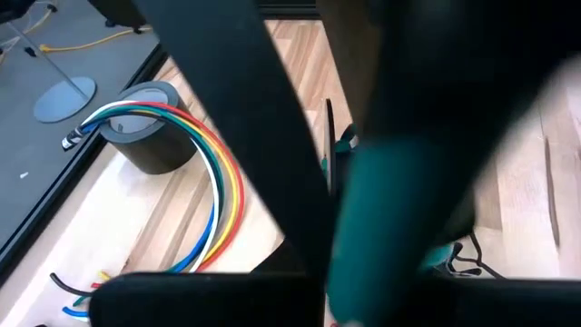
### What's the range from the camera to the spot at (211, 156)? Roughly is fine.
Approximately 35 centimetres.

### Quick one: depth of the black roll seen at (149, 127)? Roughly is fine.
Maybe 35 centimetres.

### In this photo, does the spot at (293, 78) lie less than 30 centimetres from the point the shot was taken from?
No

